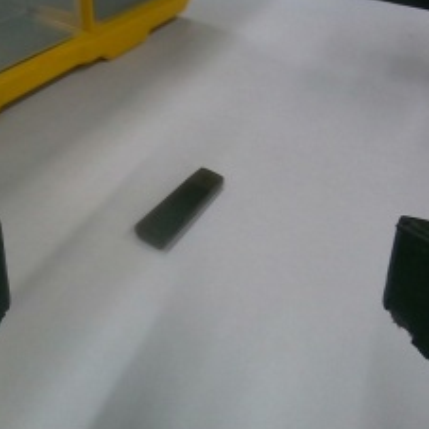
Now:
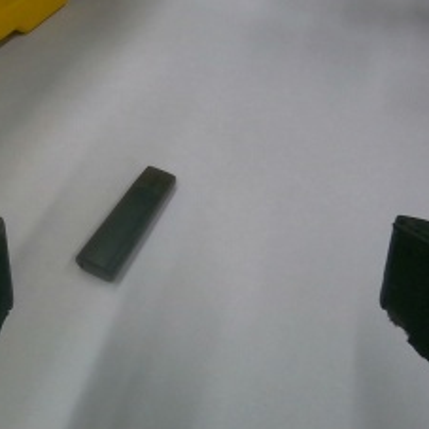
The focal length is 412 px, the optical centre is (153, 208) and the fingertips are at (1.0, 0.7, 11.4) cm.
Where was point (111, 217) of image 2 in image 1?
[167, 200]
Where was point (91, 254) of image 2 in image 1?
[147, 226]
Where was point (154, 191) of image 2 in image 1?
[204, 187]
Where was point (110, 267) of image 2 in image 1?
[161, 238]
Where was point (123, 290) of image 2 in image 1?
[170, 257]
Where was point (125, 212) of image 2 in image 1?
[177, 200]
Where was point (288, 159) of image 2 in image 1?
[323, 177]
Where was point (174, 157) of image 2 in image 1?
[224, 164]
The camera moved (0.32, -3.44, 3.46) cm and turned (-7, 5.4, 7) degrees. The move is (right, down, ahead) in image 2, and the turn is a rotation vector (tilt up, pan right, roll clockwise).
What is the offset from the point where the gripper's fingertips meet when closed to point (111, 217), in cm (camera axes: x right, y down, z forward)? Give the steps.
Same point in image 1: (167, 200)
Lens distortion: small
With the camera's turn undone = (167, 200) rotated by (7, -5.4, -7) degrees = (124, 150)
Parallax in y = 150 - 217 = -67 px
Pixels from centre = 150 - 208 = -58 px
Depth = (focal length * move down - pixels from centre * move ahead) / parallax = (412 * (-3.44) - (-58) * 3.46) / (-67) = (-1417.28 - (-200.68)) / (-67) = -1216.6 / (-67) = 18.2 cm
Right of the camera = (x - centre x) * depth / focal length = (111 - 153) * 18.2 / 412 = -1.9 cm
Down from the camera = (y - centre y) * depth / focal length = (217 - 208) * 18.2 / 412 = 0.4 cm
Offset = (right, down, depth) - fingertips = (-1.9, 0.4, 18.2) - (1.0, 0.7, 11.4) = (-2.9, -0.3, 6.8) cm
Would the fingertips close on that exact spot? no
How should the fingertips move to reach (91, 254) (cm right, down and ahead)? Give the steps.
Same point in image 1: (147, 226)
Lens distortion: small
With the camera's turn undone = (147, 226) rotated by (7, -5.4, -7) degrees = (107, 179)
Parallax in y = 179 - 254 = -75 px
Pixels from centre = 179 - 208 = -29 px
Depth = (focal length * move down - pixels from centre * move ahead) / parallax = (412 * (-3.44) - (-29) * 3.46) / (-75) = (-1417.28 - (-100.34)) / (-75) = -1316.94 / (-75) = 17.6 cm
Right of the camera = (x - centre x) * depth / focal length = (91 - 153) * 17.6 / 412 = -2.6 cm
Down from the camera = (y - centre y) * depth / focal length = (254 - 208) * 17.6 / 412 = 2.0 cm
Offset = (right, down, depth) - fingertips = (-2.6, 2.0, 17.6) - (1.0, 0.7, 11.4) = (-3.6, 1.3, 6.2) cm
Would the fingertips close on that exact spot? no
